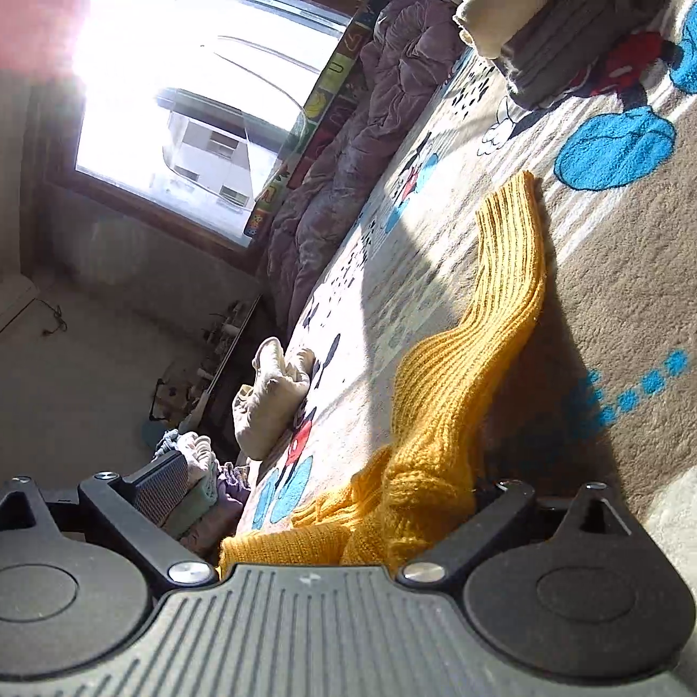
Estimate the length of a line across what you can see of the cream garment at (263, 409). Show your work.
True size ~ 21.7 cm
Opposite edges: (243, 452), (291, 353)
Apparent size = sqrt((291 - 243)**2 + (452 - 353)**2) = 110 px
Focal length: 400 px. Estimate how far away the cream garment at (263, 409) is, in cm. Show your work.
Distance from the camera = focal length * true size / apparent size = 400 * 21.7 / 110 = 78.9 cm
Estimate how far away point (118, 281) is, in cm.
241.6
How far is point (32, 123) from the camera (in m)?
1.56
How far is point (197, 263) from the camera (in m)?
2.21
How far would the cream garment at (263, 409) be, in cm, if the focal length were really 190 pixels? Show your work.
Distance from the camera = focal length * true size / apparent size = 190 * 21.7 / 110 = 37.5 cm
